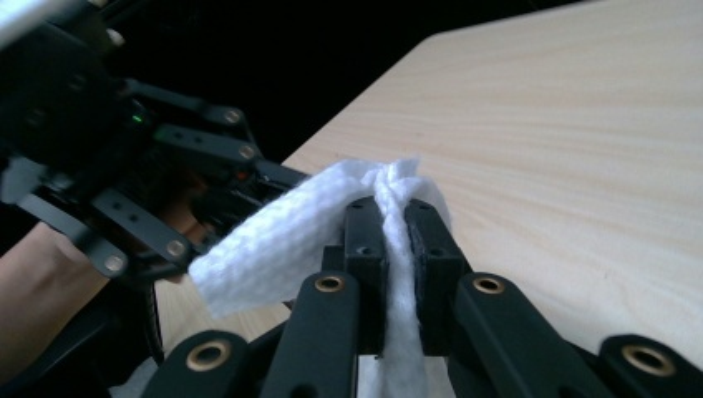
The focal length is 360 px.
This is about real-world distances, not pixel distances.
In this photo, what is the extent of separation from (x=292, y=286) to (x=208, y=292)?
0.02m

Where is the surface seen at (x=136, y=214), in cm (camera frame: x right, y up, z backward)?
(-7.5, -0.5, -12.6)

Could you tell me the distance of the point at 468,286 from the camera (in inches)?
2.73

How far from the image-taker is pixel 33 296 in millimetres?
228

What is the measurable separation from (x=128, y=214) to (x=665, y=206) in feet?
0.86

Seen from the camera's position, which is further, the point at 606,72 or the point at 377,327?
the point at 606,72

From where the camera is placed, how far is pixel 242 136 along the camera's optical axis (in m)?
0.16

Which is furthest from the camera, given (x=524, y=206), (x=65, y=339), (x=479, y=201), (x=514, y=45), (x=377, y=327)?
(x=514, y=45)

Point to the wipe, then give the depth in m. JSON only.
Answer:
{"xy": [274, 249], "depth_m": 0.097}

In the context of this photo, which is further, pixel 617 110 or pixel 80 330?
pixel 80 330

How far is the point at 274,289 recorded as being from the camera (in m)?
0.10

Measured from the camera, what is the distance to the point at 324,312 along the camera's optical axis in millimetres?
62

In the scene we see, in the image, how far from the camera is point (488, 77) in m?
0.41

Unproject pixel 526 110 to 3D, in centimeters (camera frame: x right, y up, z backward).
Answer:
(16.2, 8.3, -32.8)

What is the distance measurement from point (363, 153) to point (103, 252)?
336mm

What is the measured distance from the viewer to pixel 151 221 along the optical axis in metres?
0.12

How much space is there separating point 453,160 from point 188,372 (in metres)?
0.31

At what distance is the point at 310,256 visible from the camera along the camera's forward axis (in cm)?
10.3
